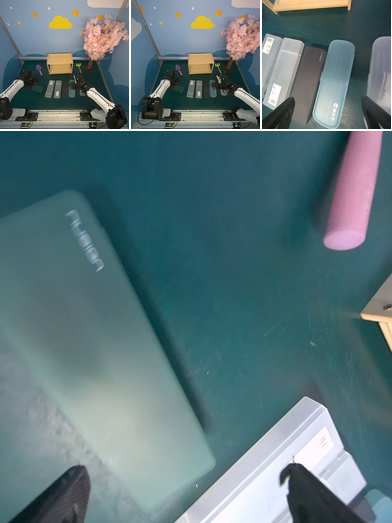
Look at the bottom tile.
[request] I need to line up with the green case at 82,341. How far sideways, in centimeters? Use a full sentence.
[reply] In the left-right direction, the green case at 82,341 is displaced from the claw by 6.1 cm to the left.
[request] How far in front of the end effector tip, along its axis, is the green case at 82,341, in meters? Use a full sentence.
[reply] Looking down the gripper's axis, the fingertips are behind the green case at 82,341 by 0.050 m.
